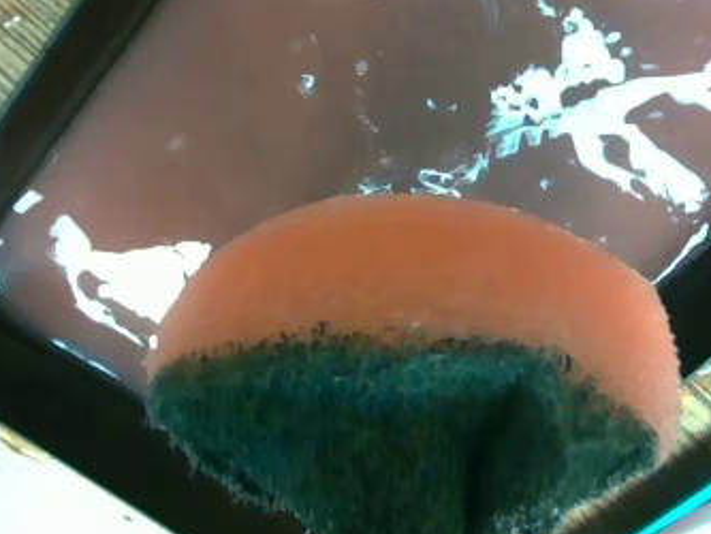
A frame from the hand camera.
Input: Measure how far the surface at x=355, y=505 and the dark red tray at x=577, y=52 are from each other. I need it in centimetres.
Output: 16.5
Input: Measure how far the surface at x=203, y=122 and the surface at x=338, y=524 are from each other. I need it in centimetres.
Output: 16.2
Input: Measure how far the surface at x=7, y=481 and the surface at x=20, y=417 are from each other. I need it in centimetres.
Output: 7.7
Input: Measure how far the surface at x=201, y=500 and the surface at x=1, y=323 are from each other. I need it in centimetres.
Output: 8.8
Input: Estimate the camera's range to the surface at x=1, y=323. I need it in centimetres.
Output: 23.5
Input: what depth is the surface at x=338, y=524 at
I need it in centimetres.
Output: 7.2
